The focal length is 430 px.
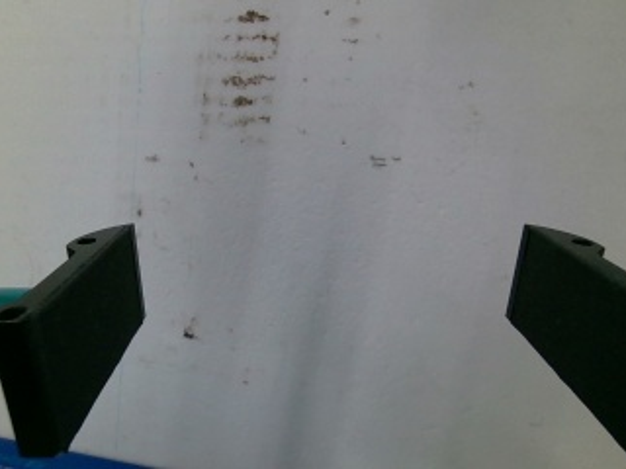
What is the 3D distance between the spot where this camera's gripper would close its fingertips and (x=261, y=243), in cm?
12.7

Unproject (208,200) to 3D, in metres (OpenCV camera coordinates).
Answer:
(-0.059, -0.019, 0.236)

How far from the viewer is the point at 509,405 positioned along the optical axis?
9.24 inches

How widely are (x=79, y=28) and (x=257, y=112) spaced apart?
0.379ft

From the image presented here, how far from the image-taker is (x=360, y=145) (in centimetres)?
22.9

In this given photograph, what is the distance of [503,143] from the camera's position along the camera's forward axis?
225 millimetres

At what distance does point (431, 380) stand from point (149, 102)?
0.723ft

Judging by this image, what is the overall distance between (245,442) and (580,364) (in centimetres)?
21.0

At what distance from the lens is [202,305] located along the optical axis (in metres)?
0.241

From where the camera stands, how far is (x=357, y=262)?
234 millimetres

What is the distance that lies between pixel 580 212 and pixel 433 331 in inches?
3.81

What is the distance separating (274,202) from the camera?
0.234 m

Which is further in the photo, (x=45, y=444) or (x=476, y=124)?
(x=476, y=124)

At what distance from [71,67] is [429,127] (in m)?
0.205

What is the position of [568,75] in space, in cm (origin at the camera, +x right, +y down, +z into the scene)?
(12.8, -8.0, 22.0)

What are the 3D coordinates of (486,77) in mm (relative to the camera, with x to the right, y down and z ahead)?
(88, -81, 223)

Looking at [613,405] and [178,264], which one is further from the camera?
[178,264]

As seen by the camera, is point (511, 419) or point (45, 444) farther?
point (511, 419)

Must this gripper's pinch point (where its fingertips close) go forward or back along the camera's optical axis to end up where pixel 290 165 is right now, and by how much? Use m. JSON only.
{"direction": "forward", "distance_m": 0.118}

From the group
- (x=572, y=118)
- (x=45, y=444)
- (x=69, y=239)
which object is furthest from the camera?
(x=69, y=239)

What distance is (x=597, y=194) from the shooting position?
224 millimetres

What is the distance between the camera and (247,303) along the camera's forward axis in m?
0.240

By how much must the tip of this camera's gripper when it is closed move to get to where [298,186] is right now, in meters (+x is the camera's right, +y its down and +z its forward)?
(-0.011, -0.034, 0.119)

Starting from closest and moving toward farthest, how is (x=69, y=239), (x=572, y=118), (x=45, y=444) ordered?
1. (x=45, y=444)
2. (x=572, y=118)
3. (x=69, y=239)

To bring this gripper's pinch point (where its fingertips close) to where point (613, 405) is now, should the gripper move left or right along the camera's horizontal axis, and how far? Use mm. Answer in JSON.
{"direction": "right", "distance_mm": 49}

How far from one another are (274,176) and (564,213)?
0.152 metres

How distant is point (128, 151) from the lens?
0.238m
